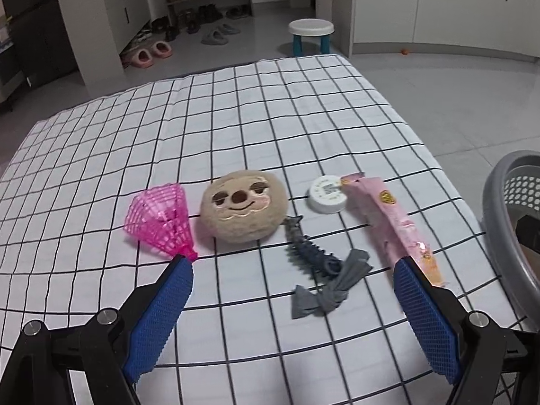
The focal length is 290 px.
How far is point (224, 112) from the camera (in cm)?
39.3
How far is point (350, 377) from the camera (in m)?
0.165
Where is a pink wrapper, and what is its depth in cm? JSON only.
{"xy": [393, 228], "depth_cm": 22.0}
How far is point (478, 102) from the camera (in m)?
1.253
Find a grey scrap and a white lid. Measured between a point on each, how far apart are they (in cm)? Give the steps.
Grey scrap: pixel (335, 294), depth ≈ 19.8 cm
White lid: pixel (328, 188), depth ≈ 27.3 cm
Offset in the image plane ≈ 7.6 cm
Depth offset = 27.3 − 19.8 = 7.5 cm
Distance = √(offset in the image plane² + depth offset²) = √(7.6² + 7.5²) = 10.7 cm
